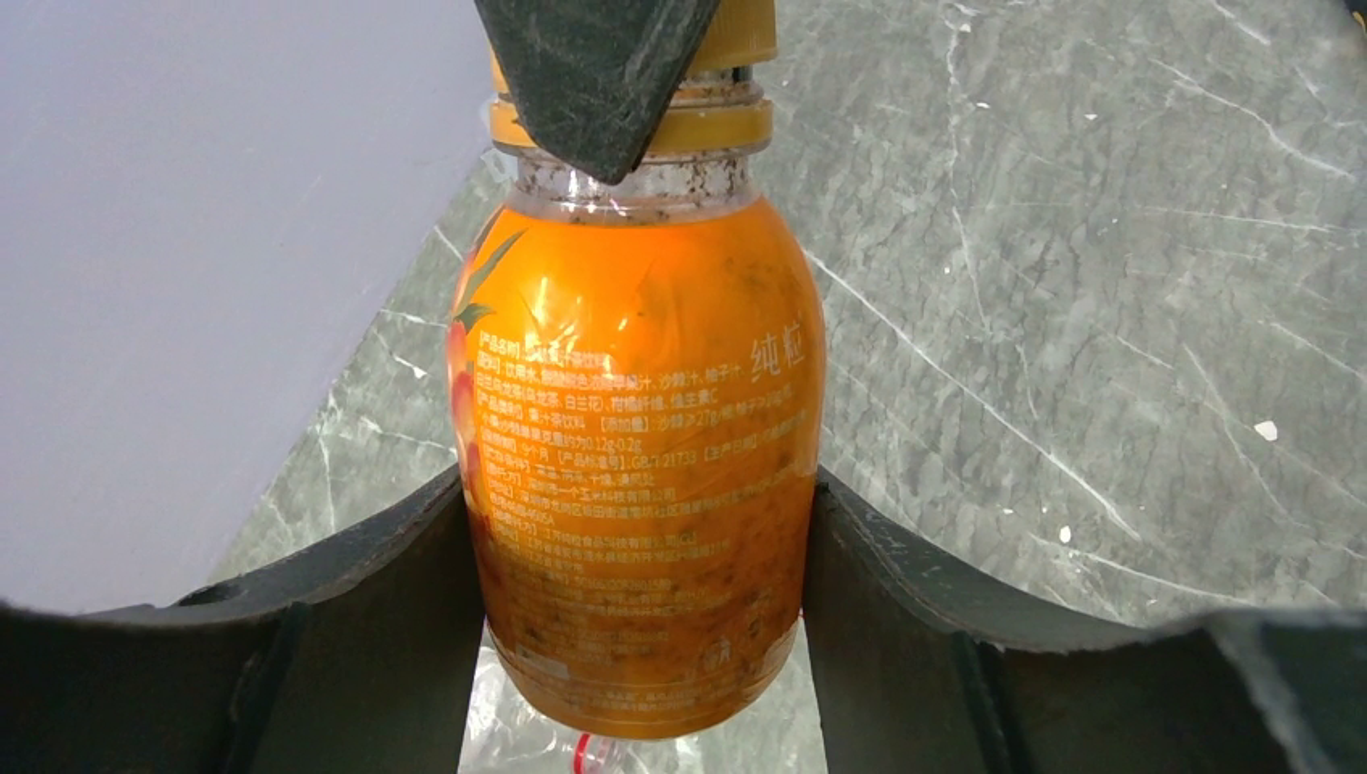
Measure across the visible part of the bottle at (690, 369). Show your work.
Real span ≈ 5.7 cm
Opposite edges: (453, 406), (824, 349)
Span in the image = √((824 − 453)² + (406 − 349)²) = 375 px
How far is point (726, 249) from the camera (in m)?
0.09
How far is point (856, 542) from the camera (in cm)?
10.3
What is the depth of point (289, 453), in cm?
61.3
